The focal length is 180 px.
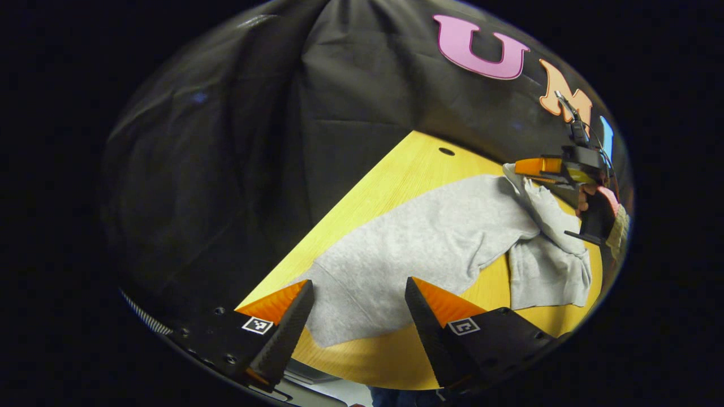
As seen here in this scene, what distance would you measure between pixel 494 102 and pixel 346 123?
515 millimetres

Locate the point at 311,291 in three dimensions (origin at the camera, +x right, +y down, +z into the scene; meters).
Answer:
(-0.042, 0.080, 0.132)

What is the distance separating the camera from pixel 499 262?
19.5 cm

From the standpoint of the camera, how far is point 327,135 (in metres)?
0.581

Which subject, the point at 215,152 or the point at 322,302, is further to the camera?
the point at 215,152

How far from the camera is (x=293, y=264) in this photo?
0.553 feet

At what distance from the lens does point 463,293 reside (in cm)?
16.1

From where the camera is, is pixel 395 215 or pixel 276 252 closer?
pixel 395 215

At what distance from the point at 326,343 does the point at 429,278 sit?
0.410 ft

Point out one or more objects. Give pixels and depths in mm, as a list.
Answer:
- light grey sweatshirt (430,243): 204 mm
- yellow wooden table (407,169): 350 mm

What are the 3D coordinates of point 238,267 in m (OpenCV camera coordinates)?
(-0.345, 0.190, 0.395)

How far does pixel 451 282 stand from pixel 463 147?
565 millimetres

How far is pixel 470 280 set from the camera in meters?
0.166

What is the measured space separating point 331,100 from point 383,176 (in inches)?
15.62

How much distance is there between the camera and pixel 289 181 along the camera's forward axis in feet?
1.981

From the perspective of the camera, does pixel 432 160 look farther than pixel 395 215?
Yes

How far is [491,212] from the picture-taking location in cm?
26.2

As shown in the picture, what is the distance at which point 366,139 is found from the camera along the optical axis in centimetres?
59.6
